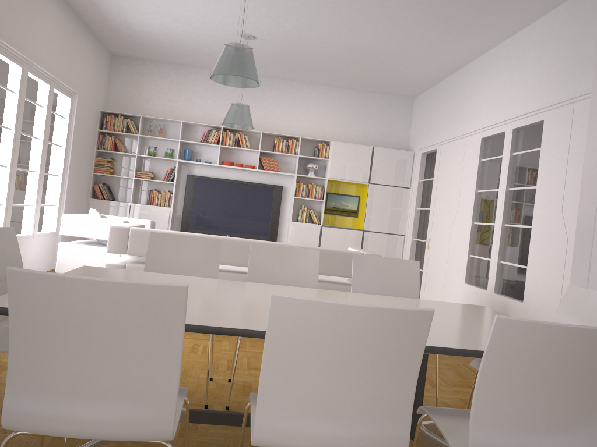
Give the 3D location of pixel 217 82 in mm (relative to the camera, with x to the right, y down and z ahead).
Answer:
(-731, -1181, 4677)

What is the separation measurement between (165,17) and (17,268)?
6.09 m

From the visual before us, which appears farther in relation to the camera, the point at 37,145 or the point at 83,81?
the point at 83,81

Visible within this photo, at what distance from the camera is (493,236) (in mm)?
5897

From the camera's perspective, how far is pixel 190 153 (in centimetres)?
872

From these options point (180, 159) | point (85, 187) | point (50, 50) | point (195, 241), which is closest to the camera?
point (195, 241)

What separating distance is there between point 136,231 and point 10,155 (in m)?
1.89

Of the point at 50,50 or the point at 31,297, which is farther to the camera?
the point at 50,50

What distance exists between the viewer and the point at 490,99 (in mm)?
6370

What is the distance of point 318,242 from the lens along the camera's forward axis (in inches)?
349

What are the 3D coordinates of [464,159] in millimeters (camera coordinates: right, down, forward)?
(2228, -717, 6920)

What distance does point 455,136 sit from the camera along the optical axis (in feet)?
23.8

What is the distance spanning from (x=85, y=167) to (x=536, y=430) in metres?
7.82

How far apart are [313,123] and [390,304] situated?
6.76 metres

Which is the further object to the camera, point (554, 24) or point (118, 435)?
point (554, 24)

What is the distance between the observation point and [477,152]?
657cm

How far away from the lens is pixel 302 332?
1456 millimetres

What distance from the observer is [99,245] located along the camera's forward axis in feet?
20.7

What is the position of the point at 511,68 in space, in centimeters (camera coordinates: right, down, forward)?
(244, -166, 594)

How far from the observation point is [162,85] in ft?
29.4

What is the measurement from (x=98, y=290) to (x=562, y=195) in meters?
4.47

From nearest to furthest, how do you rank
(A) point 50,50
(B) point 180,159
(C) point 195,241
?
(C) point 195,241 < (A) point 50,50 < (B) point 180,159

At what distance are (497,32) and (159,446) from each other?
559 cm
